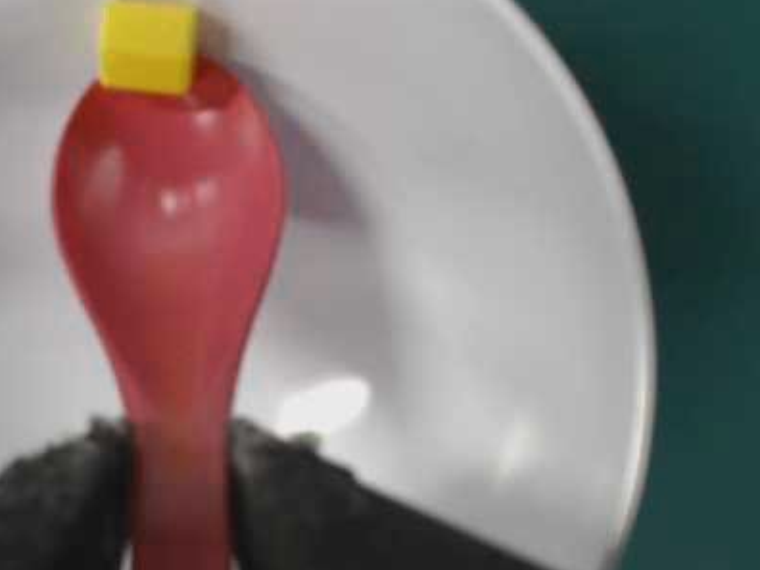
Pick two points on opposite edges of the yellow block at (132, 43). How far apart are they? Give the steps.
Real span ≈ 1.5 cm
Opposite edges: (98, 40), (195, 51)
Span in the image = √((195 − 98)² + (51 − 40)²) = 98 px
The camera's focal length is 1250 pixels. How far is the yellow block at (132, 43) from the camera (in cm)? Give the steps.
Depth = focal length × real span ÷ span in the image = 1250 × 1.5 ÷ 98 = 19.1 cm
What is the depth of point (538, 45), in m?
0.18
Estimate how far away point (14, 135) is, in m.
0.22
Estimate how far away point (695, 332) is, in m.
0.24
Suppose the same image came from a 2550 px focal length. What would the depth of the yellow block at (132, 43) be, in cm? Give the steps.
Depth = focal length × real span ÷ span in the image = 2550 × 1.5 ÷ 98 = 39.0 cm
